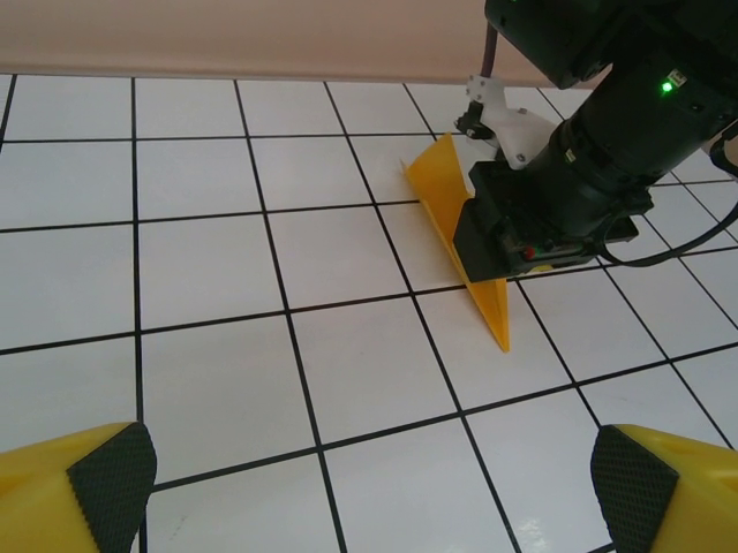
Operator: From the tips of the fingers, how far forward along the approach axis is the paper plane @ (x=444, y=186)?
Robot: Roughly 32.0 cm ahead of the tips.
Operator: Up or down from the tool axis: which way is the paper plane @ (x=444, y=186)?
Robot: Go down.
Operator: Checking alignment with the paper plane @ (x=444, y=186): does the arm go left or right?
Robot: I'm going with right.
